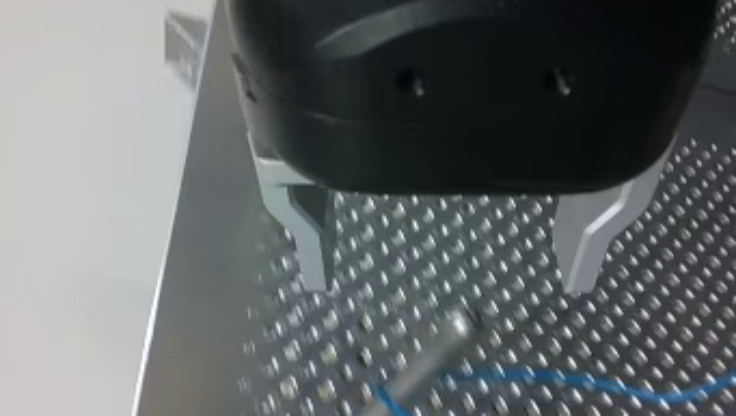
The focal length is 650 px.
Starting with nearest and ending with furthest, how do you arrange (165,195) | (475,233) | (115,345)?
(115,345) → (165,195) → (475,233)

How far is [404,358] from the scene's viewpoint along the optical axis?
370 mm

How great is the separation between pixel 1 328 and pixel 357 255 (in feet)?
0.618

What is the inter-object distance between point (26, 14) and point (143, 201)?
159mm

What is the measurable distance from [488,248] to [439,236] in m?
0.035

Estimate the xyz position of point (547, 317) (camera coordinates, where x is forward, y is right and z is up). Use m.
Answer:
(0.411, 0.114, -0.070)

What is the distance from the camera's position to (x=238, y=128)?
0.424 metres

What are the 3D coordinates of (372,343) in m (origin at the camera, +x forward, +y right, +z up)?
(0.369, 0.002, -0.077)

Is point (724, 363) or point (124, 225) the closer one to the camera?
point (124, 225)

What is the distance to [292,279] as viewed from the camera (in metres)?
0.378

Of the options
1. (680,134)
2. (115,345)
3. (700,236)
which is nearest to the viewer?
(115,345)

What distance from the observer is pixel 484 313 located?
1.302 feet

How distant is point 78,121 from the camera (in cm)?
41.2

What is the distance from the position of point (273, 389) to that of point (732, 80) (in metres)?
0.496

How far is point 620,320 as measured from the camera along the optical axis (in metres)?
0.420

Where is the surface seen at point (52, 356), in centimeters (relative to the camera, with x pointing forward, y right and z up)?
(33.0, -15.6, -7.4)

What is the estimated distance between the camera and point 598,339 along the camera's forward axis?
41.0 centimetres

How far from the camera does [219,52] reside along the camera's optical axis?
452 mm

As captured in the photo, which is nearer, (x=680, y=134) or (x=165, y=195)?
(x=165, y=195)

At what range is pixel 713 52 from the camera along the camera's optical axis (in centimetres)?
59.9

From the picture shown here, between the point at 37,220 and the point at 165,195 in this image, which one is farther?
the point at 165,195

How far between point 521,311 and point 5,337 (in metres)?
0.286

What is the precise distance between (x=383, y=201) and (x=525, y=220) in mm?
101
